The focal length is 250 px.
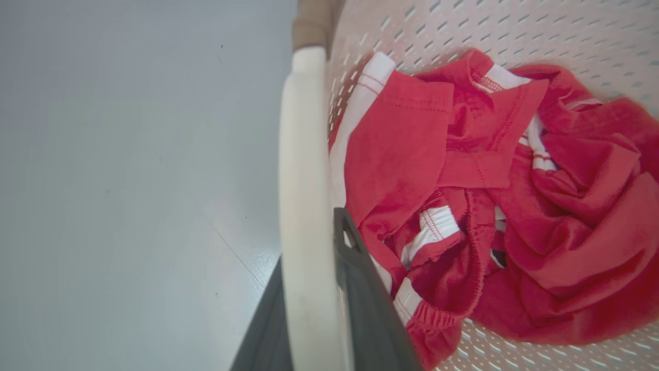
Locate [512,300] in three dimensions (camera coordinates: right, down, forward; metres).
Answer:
(0.110, 0.062, 0.148)

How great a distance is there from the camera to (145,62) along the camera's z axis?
16.9 cm

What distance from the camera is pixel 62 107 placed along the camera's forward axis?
163 millimetres

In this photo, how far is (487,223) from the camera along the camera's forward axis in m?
0.146

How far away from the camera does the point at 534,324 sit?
14.1cm

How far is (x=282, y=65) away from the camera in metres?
0.186

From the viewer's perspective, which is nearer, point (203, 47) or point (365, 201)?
point (365, 201)

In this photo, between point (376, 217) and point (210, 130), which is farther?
point (210, 130)

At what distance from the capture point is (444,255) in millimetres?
145

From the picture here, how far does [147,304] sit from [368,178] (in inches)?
7.40

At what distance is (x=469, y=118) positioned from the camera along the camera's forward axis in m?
0.140

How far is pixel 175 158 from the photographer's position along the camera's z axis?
0.580 ft

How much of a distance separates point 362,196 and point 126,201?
167 millimetres

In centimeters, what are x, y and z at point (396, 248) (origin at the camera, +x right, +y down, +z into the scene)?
(3.8, 2.9, 14.4)

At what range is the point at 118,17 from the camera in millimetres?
164

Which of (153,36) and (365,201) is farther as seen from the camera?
(153,36)

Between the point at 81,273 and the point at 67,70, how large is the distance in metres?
0.142

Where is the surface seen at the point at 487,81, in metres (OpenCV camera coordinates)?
(0.092, -0.068, 0.144)

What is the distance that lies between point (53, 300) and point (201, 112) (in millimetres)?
174

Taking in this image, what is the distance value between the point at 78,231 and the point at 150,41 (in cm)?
14.3

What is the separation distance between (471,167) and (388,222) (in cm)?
5.8
